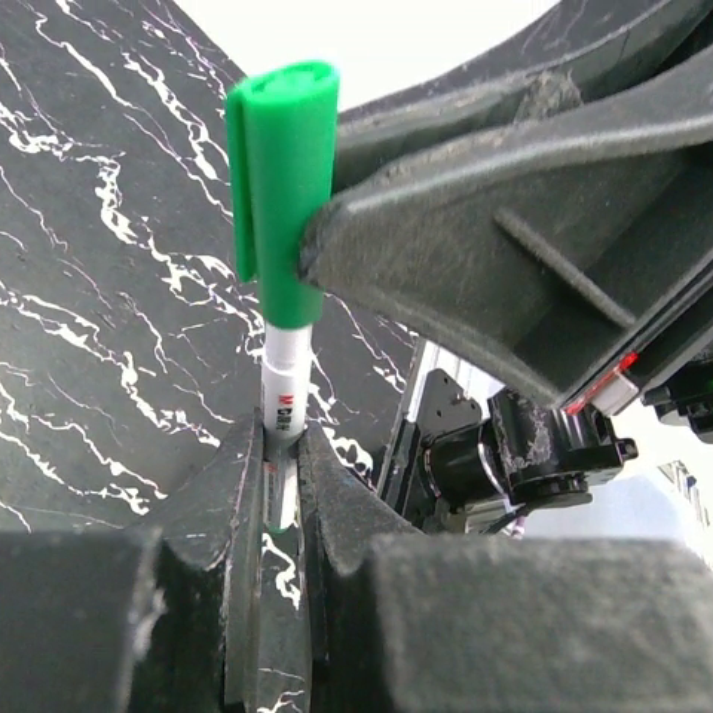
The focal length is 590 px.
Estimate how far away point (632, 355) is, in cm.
13.0
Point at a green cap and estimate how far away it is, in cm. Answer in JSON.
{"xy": [284, 110], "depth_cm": 6.9}
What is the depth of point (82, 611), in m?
0.032
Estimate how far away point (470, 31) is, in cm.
49.9
